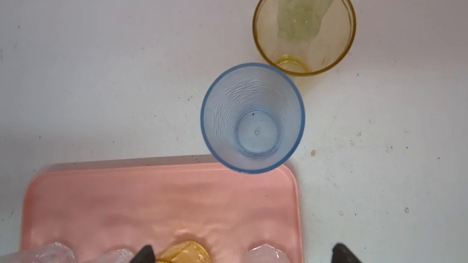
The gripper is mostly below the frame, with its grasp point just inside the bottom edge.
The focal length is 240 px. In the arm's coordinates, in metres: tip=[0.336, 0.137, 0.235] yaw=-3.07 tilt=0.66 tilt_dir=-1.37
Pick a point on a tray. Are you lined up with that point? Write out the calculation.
Tray: at (133, 204)
Going straight down, the gripper lands at: (258, 197)
Offset right in the picture ~ -0.173 m
Offset up in the picture ~ -0.013 m
Picture right, in the arm's axes = (cos(yaw), sin(yaw)) = (cos(-3.07), sin(-3.07)) = (-0.997, -0.072)
Picture up, in the arm's axes = (-sin(yaw), cos(yaw)) = (0.072, -0.997)
Move = offset right * picture right + offset up * picture up = -0.173 * (-0.997, -0.072) + (-0.013) * (0.072, -0.997) = (0.172, 0.025) m
Goal = tip + move = (0.336, 0.137) + (0.172, 0.025) = (0.508, 0.162) m
Distance to move = sqrt(0.172**2 + 0.025**2) = 0.174 m
Lined up (within 0.02 m)? 0.174 >= 0.02, so no
